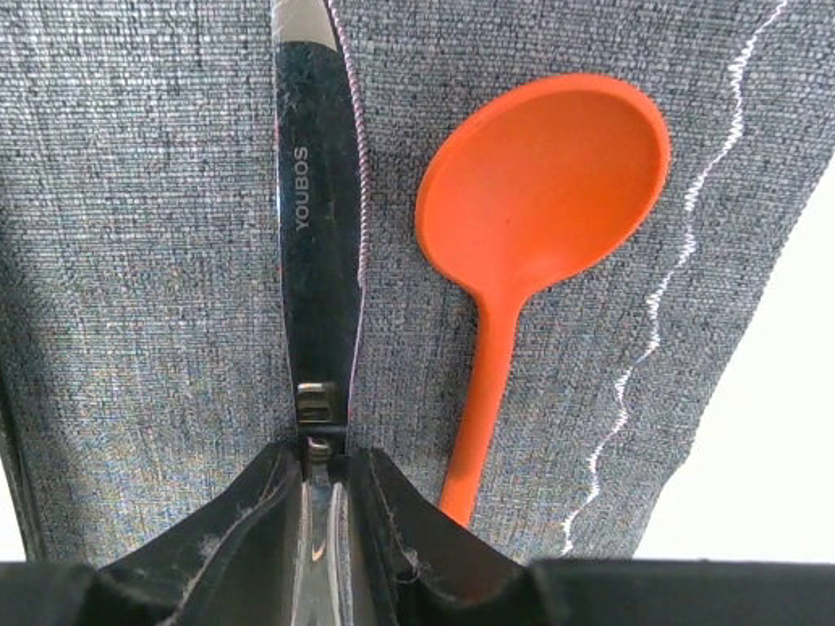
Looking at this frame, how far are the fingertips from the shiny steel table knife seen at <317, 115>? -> 0.077 m
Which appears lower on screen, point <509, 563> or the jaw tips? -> point <509, 563>
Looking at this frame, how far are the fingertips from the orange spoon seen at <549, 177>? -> 0.079 m
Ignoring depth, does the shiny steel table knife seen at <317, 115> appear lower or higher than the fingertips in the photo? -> higher
